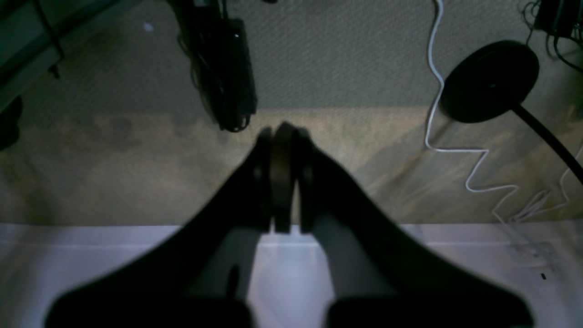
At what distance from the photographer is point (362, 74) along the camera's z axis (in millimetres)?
305

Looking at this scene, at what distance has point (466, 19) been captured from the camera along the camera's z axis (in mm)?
272

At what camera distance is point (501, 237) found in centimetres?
52.3

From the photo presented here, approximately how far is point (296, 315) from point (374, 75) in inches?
15.28

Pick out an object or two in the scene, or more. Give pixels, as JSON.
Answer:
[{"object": "white cable", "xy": [432, 114]}]

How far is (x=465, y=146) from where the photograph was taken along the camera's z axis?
1.277 ft

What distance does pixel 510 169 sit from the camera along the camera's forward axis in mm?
428

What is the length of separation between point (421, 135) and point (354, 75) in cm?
14.9

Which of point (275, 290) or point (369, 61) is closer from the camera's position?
point (369, 61)

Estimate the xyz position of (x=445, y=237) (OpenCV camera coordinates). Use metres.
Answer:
(0.320, 0.153, 0.520)

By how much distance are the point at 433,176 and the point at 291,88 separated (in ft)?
0.97

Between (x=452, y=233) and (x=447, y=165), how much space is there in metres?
0.20

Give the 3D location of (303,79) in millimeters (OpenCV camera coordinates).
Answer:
(14, -104, 305)

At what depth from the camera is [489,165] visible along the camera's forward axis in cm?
41.9

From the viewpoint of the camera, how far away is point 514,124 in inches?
14.41

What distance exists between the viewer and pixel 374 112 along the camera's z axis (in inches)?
13.40

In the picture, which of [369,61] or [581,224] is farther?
[581,224]

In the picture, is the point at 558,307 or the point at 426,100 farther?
the point at 558,307
